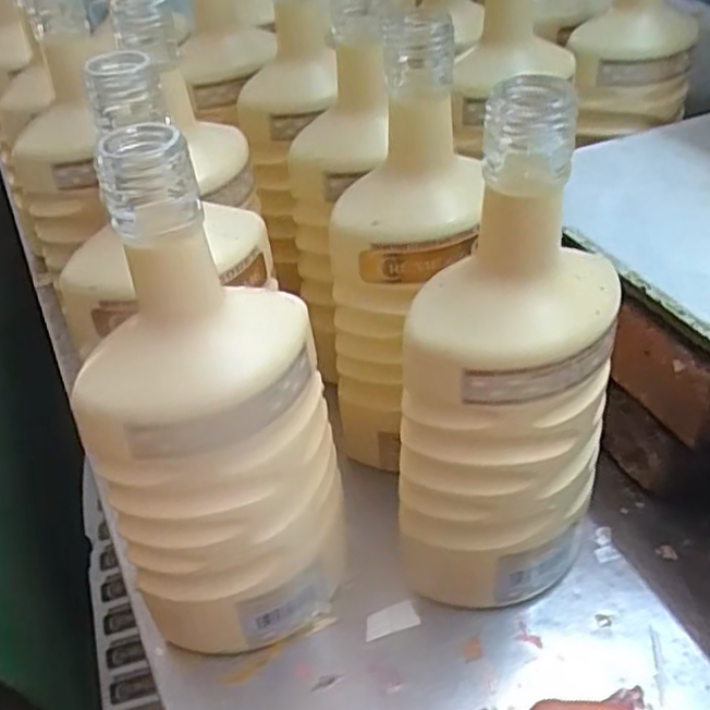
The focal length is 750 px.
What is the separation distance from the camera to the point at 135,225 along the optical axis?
255 millimetres

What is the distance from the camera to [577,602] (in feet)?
1.272

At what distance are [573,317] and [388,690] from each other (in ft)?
0.665

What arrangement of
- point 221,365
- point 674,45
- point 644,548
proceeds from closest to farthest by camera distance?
point 221,365 → point 644,548 → point 674,45

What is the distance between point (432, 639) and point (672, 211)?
0.277 metres

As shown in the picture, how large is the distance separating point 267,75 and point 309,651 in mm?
346

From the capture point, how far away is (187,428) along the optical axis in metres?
0.280

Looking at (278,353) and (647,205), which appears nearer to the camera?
(278,353)

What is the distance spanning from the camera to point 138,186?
0.824 feet

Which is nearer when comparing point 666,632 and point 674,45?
point 666,632

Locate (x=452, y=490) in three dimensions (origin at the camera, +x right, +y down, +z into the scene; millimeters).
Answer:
(44, 61, 333)

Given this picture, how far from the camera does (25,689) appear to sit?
0.548 m

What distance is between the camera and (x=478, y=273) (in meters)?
0.291

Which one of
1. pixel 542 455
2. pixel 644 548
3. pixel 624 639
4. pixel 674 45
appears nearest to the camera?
pixel 542 455

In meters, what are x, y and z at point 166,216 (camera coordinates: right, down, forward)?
(-0.064, -0.047, 0.254)

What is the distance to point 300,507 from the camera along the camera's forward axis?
33.2 centimetres

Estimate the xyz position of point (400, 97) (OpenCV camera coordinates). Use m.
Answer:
(0.021, -0.119, 0.344)

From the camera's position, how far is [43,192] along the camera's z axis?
448mm

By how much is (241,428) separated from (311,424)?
0.043 m

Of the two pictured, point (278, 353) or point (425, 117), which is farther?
point (425, 117)

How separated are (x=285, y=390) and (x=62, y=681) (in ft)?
1.322

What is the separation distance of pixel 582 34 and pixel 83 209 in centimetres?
34.8

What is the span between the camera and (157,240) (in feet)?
0.831
